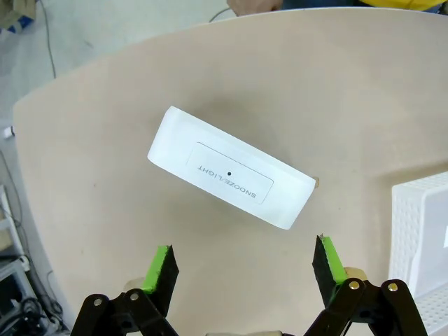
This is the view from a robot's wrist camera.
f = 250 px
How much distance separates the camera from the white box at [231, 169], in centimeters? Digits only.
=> 19
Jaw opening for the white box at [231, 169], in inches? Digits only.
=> 2
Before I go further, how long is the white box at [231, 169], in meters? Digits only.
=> 0.13
